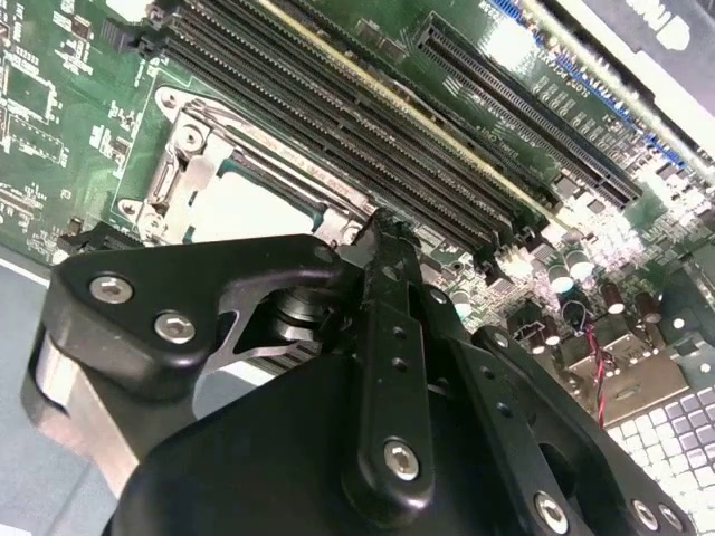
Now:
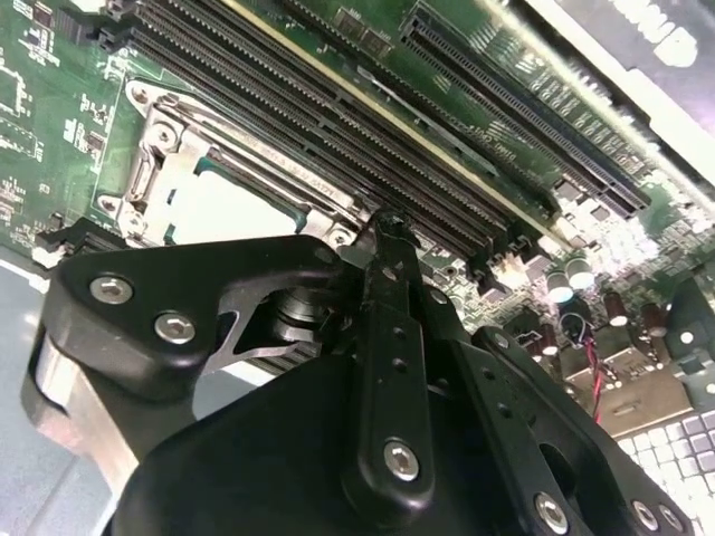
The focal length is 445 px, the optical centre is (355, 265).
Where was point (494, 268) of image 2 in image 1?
[501, 259]
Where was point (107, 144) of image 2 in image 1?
[132, 149]
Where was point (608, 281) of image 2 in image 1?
[604, 272]
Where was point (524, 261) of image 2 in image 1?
[529, 251]
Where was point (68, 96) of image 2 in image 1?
[98, 103]
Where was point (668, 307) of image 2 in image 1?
[660, 297]
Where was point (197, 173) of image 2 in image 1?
[219, 175]
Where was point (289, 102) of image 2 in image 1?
[311, 105]
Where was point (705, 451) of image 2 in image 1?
[702, 425]
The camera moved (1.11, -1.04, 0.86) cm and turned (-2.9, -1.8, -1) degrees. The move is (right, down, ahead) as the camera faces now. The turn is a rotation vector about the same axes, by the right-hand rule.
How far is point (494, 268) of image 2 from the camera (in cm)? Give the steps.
Match in image 1: (501, 259)
Lens distortion: small
Corrected for the turn = (501, 259) rotated by (2.9, 1.8, 1) degrees = (517, 239)
Shift in y = 239 - 268 = -29 px
Pixels from centre = 239 - 265 = -26 px
Depth = (focal length × move down - pixels from centre × move ahead) / shift = (445 × (-1.04) - (-26) × 0.86) / (-29) = (-462.8 - (-22.36)) / (-29) = -440.44 / (-29) = 15.2 cm
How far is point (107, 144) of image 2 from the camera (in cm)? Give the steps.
Match in image 1: (132, 149)
Lens distortion: small
Corrected for the turn = (132, 149) rotated by (2.9, 1.8, 1) degrees = (148, 123)
Shift in x = 148 - 107 = 41 px
Pixels from centre = 148 - 355 = -207 px
Depth = (focal length × move right - pixels from centre × move ahead) / shift = (445 × 1.11 - (-207) × 0.86) / 41 = (493.95 - (-178.02)) / 41 = 671.97 / 41 = 16.4 cm
